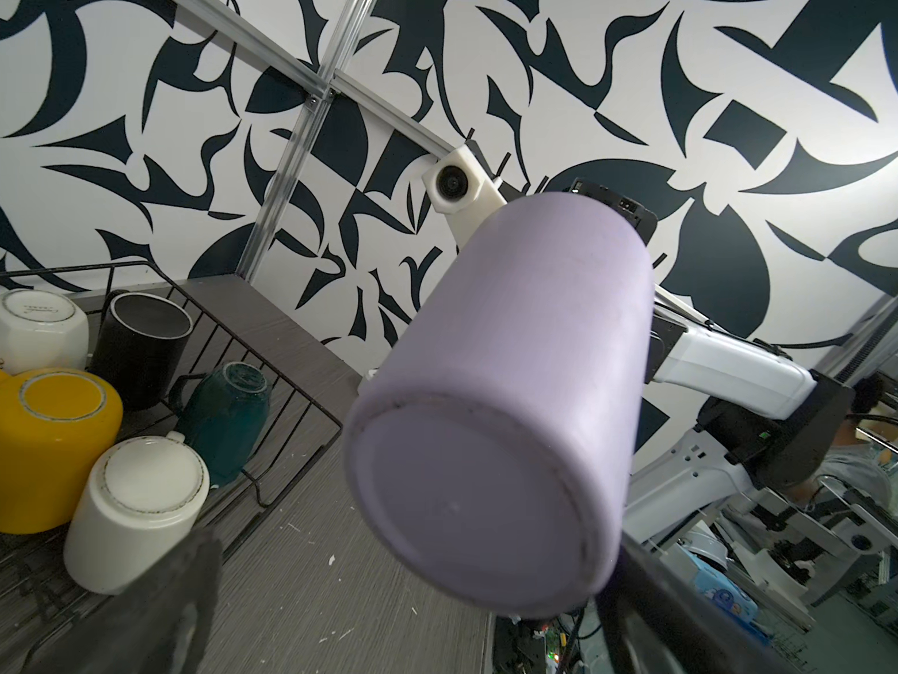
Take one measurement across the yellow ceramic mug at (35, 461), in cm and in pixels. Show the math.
Actual span ≈ 11.7 cm
Opposite edges: (35, 532), (36, 370)
Apparent span = √((36 − 35)² + (532 − 370)²) = 162 px
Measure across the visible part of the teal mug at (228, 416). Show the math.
Actual span ≈ 9.3 cm
Opposite edges: (200, 374), (252, 450)
Apparent span = √((252 − 200)² + (450 − 374)²) = 92 px
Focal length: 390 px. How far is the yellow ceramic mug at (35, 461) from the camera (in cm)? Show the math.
Distance = focal length × actual span ÷ apparent span = 390 × 11.7 ÷ 162 = 28.2 cm
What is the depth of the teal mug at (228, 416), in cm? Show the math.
Distance = focal length × actual span ÷ apparent span = 390 × 9.3 ÷ 92 = 39.4 cm
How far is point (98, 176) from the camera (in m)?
0.531
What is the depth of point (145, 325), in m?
0.407
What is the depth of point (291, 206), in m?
0.879
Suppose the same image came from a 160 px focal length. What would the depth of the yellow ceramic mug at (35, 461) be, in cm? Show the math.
Distance = focal length × actual span ÷ apparent span = 160 × 11.7 ÷ 162 = 11.6 cm
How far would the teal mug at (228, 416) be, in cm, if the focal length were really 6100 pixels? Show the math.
Distance = focal length × actual span ÷ apparent span = 6100 × 9.3 ÷ 92 = 616.6 cm
